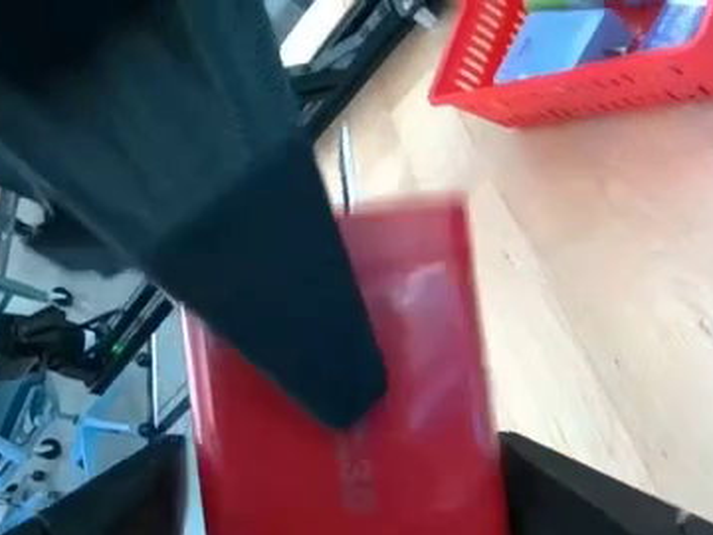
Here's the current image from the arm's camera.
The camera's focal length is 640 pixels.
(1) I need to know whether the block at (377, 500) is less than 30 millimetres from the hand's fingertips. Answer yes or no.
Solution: yes
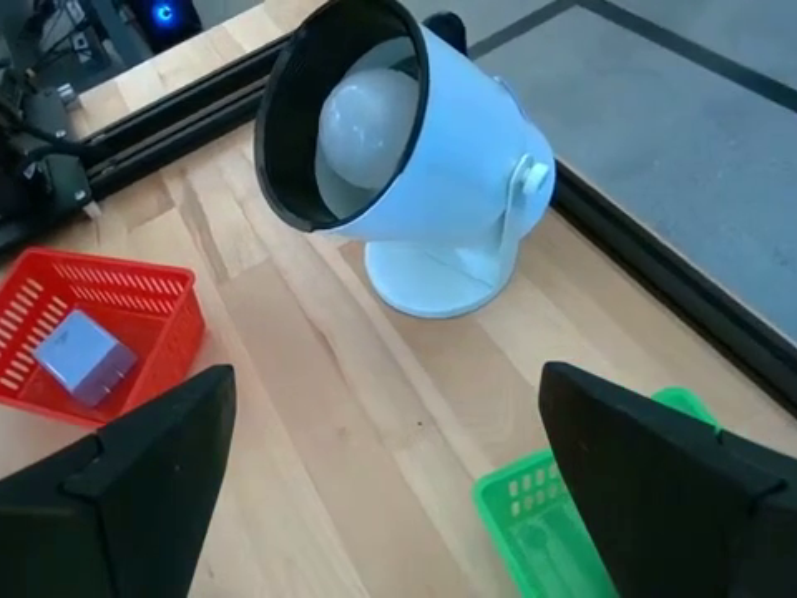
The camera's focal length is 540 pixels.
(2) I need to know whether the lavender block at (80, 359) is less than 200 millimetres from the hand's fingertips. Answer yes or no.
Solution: no
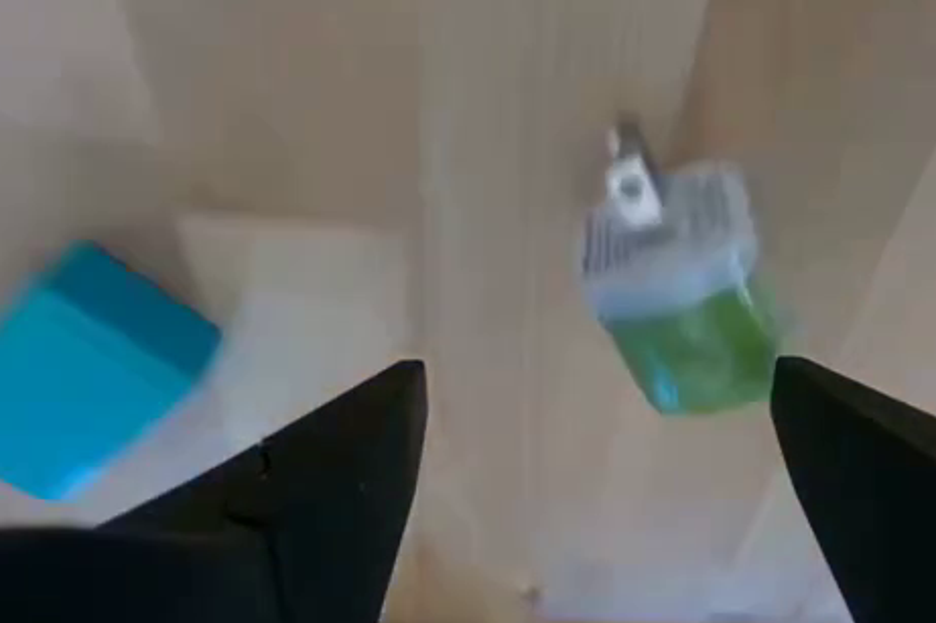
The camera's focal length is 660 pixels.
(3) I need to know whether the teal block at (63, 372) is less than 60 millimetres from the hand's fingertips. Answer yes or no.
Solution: no
